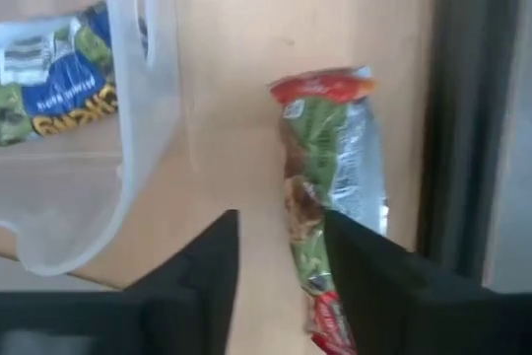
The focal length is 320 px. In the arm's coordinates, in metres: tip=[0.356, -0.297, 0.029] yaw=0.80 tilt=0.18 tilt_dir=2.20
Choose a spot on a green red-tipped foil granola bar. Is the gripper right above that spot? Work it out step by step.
Green red-tipped foil granola bar: pixel (325, 197)
Going straight down, the gripper lands at: (271, 208)
Gap right in the picture ≈ 0.018 m
Gap up in the picture ≈ 0.010 m
Picture right, in the arm's axes = (cos(yaw), sin(yaw)) = (cos(0.80), sin(0.80)) = (0.697, 0.717)
Picture up, in the arm's axes = (-sin(yaw), cos(yaw)) = (-0.717, 0.697)
Move = gap right * picture right + gap up * picture up = 0.018 * (0.697, 0.717) + 0.010 * (-0.717, 0.697) = (0.005, 0.020) m
Goal = tip + move = (0.356, -0.297) + (0.005, 0.020) = (0.361, -0.277) m
Length of the move = sqrt(0.005^2 + 0.020^2) = 0.021 m
Lined up (within 0.02 m)? 0.021 >= 0.02, so no
